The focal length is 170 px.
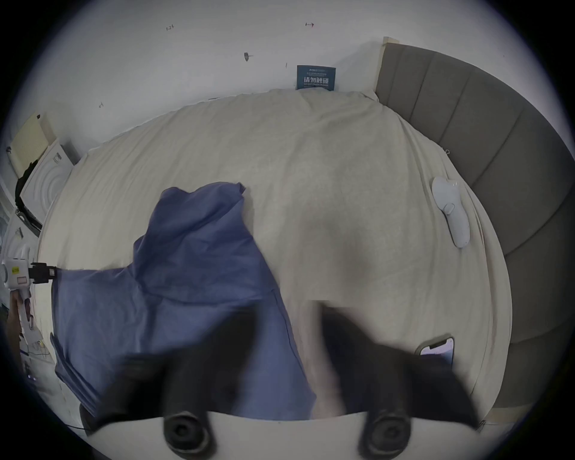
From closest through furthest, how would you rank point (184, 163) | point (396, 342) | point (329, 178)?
point (396, 342)
point (329, 178)
point (184, 163)

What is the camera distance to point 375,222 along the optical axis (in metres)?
0.21

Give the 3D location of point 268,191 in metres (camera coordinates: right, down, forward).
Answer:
(-0.028, -0.055, 0.237)

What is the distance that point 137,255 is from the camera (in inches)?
6.16

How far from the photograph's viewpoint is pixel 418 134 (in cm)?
31.2

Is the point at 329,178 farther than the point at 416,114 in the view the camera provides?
No

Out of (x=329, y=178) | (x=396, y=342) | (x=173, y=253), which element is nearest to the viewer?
(x=396, y=342)

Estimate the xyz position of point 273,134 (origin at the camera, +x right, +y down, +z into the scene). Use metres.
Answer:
(-0.030, -0.202, 0.321)

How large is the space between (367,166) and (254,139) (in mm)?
226

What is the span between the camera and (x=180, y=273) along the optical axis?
171 millimetres

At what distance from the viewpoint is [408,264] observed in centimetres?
17.7

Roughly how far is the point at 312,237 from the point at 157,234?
0.637 feet

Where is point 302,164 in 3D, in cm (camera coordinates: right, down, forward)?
(2.5, -10.7, 26.4)

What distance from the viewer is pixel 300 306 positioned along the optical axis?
0.17 metres

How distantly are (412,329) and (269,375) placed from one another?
0.16 metres

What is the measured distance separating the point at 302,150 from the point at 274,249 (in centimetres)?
19.0

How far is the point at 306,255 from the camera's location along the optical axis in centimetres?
19.2

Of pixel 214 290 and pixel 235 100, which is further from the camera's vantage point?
pixel 235 100

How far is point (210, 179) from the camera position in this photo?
257mm

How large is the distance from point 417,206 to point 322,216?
0.16 metres

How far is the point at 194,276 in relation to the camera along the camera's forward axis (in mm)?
171

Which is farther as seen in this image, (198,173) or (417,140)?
(417,140)

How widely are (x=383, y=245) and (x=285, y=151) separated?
0.724 feet
